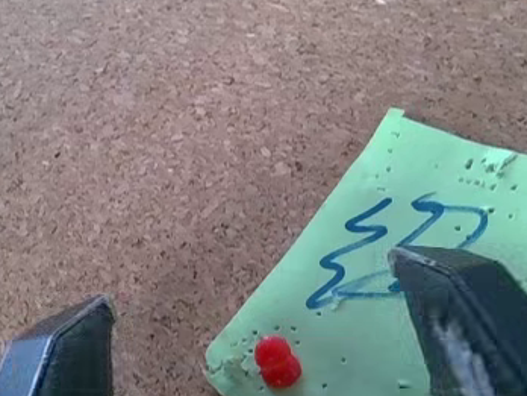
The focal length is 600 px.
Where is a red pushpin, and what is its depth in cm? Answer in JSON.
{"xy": [276, 361], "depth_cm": 11.4}
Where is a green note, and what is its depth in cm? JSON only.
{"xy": [365, 360], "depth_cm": 11.7}
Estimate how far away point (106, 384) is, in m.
0.104
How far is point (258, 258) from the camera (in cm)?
13.4
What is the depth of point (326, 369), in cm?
11.8
